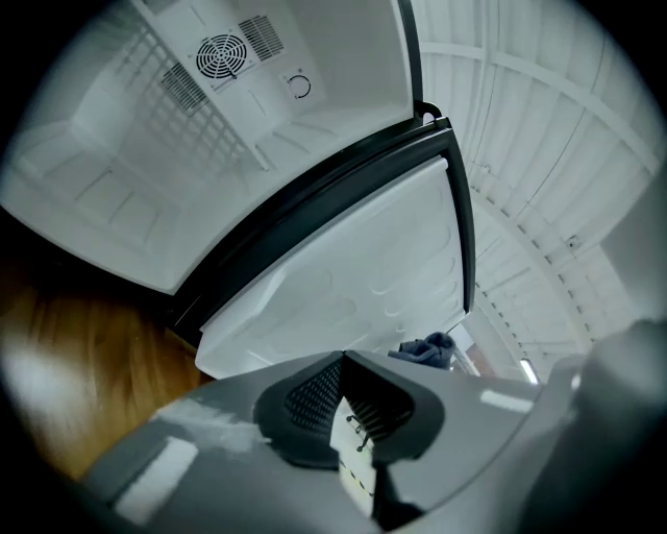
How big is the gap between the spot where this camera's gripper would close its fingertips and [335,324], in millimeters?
118

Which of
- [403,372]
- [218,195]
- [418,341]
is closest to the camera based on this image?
[403,372]

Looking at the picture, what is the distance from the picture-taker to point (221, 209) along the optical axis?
168 millimetres

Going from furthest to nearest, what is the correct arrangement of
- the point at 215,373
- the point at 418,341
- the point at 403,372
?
1. the point at 418,341
2. the point at 215,373
3. the point at 403,372

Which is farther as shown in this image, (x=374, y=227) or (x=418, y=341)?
(x=418, y=341)

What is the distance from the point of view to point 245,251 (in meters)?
0.141

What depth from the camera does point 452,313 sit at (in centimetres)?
30.5

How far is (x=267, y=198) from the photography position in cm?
15.6

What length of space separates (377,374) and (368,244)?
0.139 metres

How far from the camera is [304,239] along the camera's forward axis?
153mm

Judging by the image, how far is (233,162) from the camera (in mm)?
217

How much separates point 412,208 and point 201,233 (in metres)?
0.271

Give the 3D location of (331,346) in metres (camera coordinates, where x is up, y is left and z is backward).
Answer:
(-0.124, 0.011, -0.246)

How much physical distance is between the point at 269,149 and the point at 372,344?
367mm

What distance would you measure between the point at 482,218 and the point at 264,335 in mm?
2555

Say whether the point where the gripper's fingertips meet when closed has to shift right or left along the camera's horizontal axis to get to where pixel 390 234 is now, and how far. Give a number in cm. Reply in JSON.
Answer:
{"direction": "right", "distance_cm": 5.4}

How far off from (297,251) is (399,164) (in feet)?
0.443

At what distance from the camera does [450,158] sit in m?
0.142

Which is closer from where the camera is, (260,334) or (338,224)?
(338,224)

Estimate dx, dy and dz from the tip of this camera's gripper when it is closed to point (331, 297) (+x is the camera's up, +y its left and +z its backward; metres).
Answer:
(0.019, 0.017, -0.091)

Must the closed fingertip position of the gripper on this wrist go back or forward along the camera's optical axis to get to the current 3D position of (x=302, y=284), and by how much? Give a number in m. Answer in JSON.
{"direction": "forward", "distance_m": 0.071}

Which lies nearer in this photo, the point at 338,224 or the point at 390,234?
the point at 338,224

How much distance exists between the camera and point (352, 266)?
0.617 ft

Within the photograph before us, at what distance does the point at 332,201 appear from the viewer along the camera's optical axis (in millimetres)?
139

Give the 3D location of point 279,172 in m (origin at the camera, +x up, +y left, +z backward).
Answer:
(0.110, 0.066, -0.153)

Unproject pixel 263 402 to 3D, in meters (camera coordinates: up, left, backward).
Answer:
(-0.053, 0.030, -0.049)

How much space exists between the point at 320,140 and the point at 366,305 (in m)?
0.224
